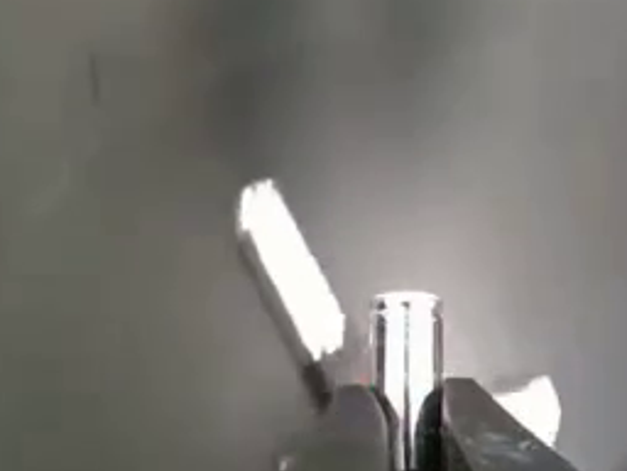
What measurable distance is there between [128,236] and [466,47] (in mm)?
87

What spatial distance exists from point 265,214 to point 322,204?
0.012 meters

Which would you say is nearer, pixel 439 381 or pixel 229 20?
pixel 439 381

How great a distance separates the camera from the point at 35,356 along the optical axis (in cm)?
14.3

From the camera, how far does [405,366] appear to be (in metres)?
0.101

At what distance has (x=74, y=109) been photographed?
164mm

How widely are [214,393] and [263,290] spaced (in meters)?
0.022

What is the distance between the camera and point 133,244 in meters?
0.155

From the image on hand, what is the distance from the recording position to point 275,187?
16.3cm

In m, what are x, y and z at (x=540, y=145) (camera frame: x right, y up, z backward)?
(0.049, 0.019, -0.176)

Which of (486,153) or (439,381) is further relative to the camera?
(486,153)

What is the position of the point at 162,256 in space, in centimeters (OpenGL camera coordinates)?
(-2.9, -0.4, -15.4)

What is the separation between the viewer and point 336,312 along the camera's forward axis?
5.96 inches

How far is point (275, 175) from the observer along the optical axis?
0.164 meters

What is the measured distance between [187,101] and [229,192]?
23 millimetres

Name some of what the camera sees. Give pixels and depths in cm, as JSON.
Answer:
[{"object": "loose batteries", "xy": [295, 266], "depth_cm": 15.3}]

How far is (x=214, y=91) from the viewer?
0.170 m
